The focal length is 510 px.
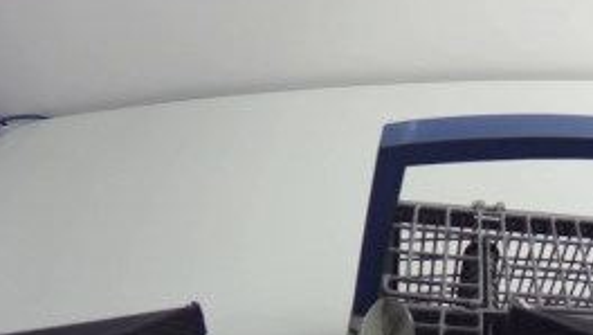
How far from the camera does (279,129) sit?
591mm

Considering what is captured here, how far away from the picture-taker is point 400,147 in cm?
16.7

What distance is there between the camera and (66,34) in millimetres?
630

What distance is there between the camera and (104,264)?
0.430 metres

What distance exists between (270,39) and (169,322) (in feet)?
1.934

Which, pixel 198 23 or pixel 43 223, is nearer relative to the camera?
pixel 43 223

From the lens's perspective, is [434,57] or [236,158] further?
[434,57]

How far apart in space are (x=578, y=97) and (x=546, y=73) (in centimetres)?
7.4

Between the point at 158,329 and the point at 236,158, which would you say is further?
the point at 236,158

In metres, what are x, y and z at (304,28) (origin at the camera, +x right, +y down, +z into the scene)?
(0.008, -0.179, 0.638)

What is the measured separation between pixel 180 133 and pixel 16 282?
0.267 meters

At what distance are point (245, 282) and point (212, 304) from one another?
0.034 m

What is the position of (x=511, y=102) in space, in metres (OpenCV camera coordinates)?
(0.273, -0.086, 0.610)

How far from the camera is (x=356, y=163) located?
1.722ft

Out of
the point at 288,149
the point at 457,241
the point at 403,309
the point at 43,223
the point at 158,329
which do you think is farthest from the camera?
the point at 288,149

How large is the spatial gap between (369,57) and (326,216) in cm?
28.8

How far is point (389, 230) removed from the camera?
190mm

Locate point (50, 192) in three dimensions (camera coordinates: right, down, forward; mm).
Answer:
(-280, 25, 531)

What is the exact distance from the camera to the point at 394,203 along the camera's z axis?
7.10 inches

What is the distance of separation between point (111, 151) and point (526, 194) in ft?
1.531

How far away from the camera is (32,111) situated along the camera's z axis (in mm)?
694

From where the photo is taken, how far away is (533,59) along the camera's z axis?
2.167ft

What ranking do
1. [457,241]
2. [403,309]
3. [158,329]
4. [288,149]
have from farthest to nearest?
1. [288,149]
2. [457,241]
3. [403,309]
4. [158,329]
